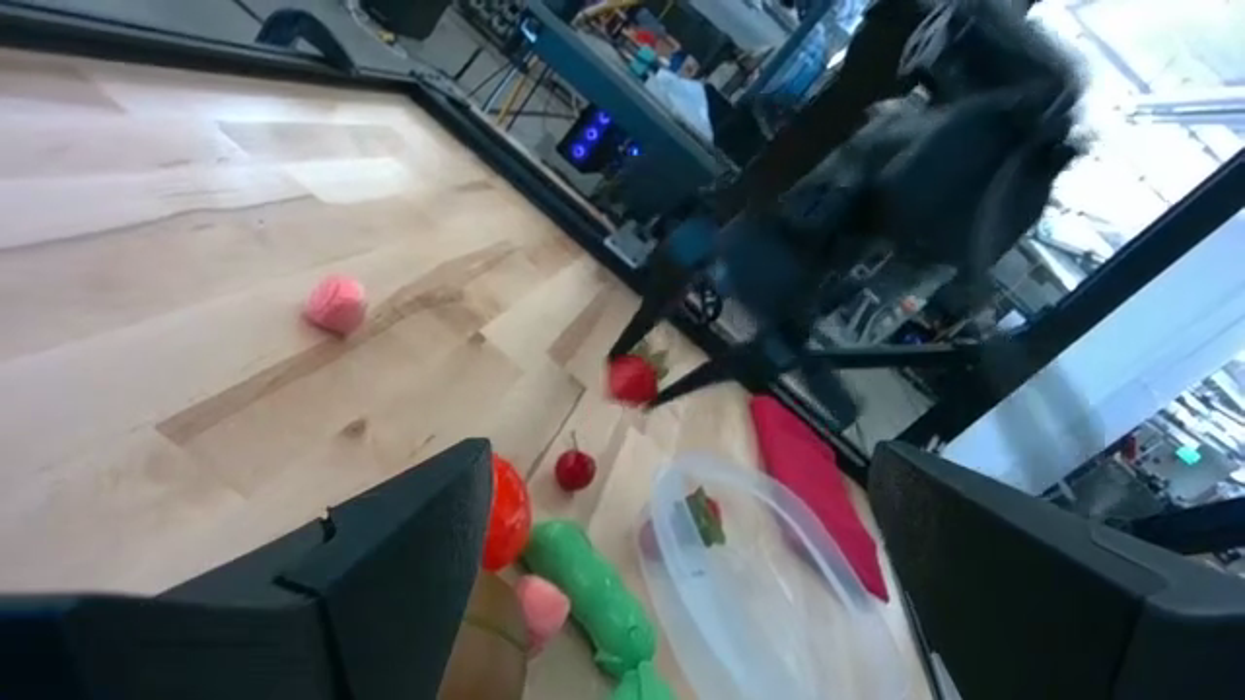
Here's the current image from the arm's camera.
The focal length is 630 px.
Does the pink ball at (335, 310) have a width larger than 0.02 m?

yes

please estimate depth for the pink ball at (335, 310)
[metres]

0.364 m.

